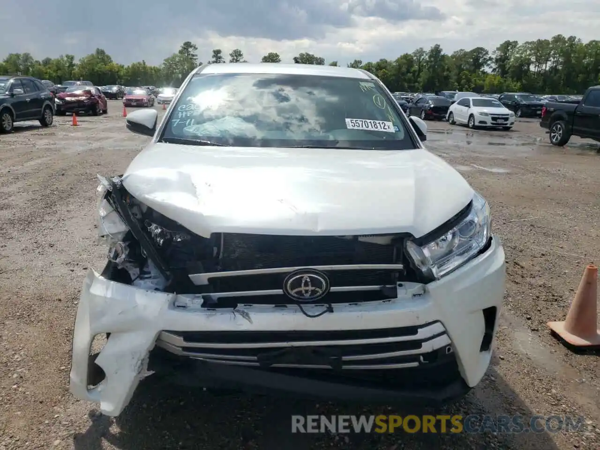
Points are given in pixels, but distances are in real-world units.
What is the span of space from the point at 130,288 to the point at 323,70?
2721 mm

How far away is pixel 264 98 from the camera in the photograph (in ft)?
11.7

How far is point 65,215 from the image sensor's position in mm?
5941

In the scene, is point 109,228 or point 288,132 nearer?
point 109,228

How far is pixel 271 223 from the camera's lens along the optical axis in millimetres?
2021

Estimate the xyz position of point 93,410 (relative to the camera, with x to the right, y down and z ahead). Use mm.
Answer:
(-1016, 916, 2510)

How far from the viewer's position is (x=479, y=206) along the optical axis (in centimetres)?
252

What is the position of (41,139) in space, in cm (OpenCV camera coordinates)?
(-695, -230, 1371)

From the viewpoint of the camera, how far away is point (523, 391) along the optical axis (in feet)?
9.29

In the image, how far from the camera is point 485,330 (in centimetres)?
228

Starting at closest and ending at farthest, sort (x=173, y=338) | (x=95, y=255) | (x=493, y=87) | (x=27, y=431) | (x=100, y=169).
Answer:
1. (x=173, y=338)
2. (x=27, y=431)
3. (x=95, y=255)
4. (x=100, y=169)
5. (x=493, y=87)

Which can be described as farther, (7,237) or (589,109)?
(589,109)

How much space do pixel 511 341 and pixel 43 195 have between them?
20.4 ft

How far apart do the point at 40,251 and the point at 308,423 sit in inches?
133

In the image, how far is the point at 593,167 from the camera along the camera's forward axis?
453 inches

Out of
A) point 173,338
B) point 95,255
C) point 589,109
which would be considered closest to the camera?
point 173,338

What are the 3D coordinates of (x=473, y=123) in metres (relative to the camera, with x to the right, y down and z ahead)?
(7.62, -4.45, 22.33)

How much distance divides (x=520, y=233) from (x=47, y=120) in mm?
16315

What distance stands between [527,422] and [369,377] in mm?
1064

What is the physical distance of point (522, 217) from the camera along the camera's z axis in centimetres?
651

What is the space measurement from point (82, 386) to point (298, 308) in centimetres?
99

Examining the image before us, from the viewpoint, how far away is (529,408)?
2.68 m

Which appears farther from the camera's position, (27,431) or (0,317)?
(0,317)
